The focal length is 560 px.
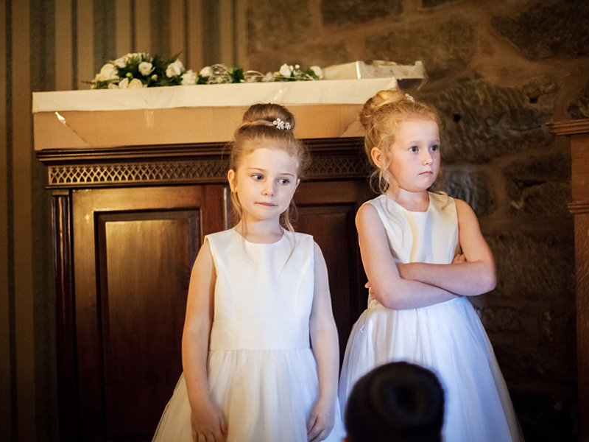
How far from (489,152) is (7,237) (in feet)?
6.85

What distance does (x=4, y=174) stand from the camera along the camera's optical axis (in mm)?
2505

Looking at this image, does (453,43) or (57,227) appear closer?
(57,227)

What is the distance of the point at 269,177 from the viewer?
140cm

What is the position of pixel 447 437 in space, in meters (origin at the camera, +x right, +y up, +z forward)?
(0.36, -0.51, 1.33)

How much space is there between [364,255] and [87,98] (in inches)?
40.2

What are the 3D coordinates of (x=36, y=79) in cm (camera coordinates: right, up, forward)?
(-117, 64, 254)

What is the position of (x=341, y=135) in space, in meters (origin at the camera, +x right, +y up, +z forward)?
(0.15, 0.27, 1.78)

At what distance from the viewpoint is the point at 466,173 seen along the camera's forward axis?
7.08 feet

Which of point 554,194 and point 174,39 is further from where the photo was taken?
point 174,39

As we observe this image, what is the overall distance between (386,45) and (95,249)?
57.3 inches

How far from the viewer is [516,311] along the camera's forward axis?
2072 mm

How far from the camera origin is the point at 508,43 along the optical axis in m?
2.15

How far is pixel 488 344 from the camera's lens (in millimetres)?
1582

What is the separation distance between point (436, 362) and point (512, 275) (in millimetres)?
767

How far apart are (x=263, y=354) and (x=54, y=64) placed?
1868 millimetres

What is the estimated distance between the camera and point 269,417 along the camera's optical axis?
4.21ft

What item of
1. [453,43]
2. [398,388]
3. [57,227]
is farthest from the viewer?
[453,43]

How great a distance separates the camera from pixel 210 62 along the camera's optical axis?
2.56 m

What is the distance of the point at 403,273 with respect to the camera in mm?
1509

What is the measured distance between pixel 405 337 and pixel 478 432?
0.29m

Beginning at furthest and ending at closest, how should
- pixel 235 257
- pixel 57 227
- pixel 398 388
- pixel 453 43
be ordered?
pixel 453 43, pixel 57 227, pixel 235 257, pixel 398 388

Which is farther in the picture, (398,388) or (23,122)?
(23,122)
